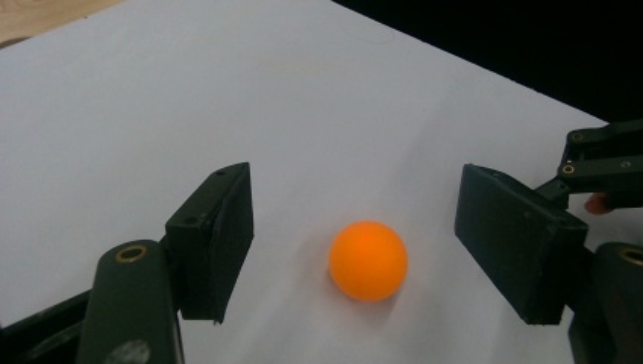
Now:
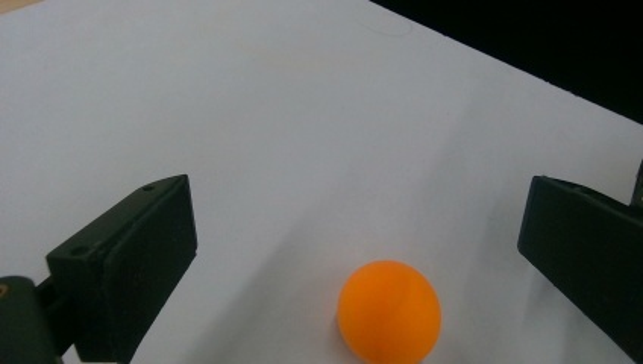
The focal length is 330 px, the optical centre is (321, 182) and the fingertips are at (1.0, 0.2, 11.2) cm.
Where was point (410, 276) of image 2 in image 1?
[385, 233]
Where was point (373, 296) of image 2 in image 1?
[356, 246]
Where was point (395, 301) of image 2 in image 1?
[373, 251]
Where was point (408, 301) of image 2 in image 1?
[382, 249]
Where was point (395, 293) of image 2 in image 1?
[373, 245]
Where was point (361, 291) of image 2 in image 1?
[347, 244]
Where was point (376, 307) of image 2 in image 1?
[358, 254]
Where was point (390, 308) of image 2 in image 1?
[369, 256]
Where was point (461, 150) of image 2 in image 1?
[433, 140]
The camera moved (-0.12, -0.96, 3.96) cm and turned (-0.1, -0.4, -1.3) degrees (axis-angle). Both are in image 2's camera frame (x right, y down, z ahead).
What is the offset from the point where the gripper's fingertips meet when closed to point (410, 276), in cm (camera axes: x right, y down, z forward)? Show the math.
Same point in image 1: (385, 233)
Lens distortion: small
With the camera's turn undone = (385, 233) rotated by (0.1, 0.4, 1.3) degrees = (386, 234)
Disparity in y = 234 - 276 = -42 px
Pixels from centre = 234 - 182 = 52 px
Depth = (focal length × move down - pixels from centre × move ahead) / disparity = (330 × (-0.96) - 52 × 3.96) / (-42) = (-316.8 - 205.92) / (-42) = -522.72 / (-42) = 12.4 cm
Right of the camera = (x - centre x) × depth / focal length = (410 - 321) × 12.4 / 330 = 3.3 cm
Down from the camera = (y - centre y) × depth / focal length = (276 - 182) × 12.4 / 330 = 3.5 cm
From the fingertips = (right, down, depth) - fingertips = (3.3, 3.5, 12.4) - (1.0, 0.2, 11.2) = (2.3, 3.3, 1.2) cm
Between the fingers? no
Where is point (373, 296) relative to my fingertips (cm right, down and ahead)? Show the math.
Same point in image 1: (356, 246)
Lens distortion: small
With the camera's turn undone = (356, 246) rotated by (0.1, 0.4, 1.3) degrees = (357, 246)
Disparity in y = 246 - 296 = -50 px
Pixels from centre = 246 - 182 = 64 px
Depth = (focal length × move down - pixels from centre × move ahead) / disparity = (330 × (-0.96) - 64 × 3.96) / (-50) = (-316.8 - 253.44) / (-50) = -570.24 / (-50) = 11.4 cm
Right of the camera = (x - centre x) × depth / focal length = (373 - 321) × 11.4 / 330 = 1.8 cm
Down from the camera = (y - centre y) × depth / focal length = (296 - 182) × 11.4 / 330 = 3.9 cm
From the fingertips = (right, down, depth) - fingertips = (1.8, 3.9, 11.4) - (1.0, 0.2, 11.2) = (0.8, 3.7, 0.2) cm
Between the fingers? no
